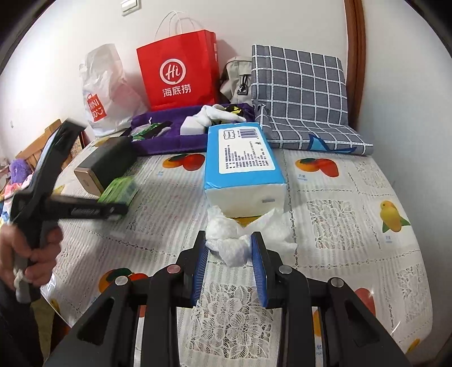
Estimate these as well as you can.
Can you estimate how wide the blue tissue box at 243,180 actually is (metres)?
Around 0.085 metres
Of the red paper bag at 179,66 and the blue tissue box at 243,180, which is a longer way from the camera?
The red paper bag
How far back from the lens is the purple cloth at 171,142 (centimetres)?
Around 32.1 centimetres
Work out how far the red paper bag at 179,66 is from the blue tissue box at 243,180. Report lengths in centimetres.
Around 44.1 centimetres
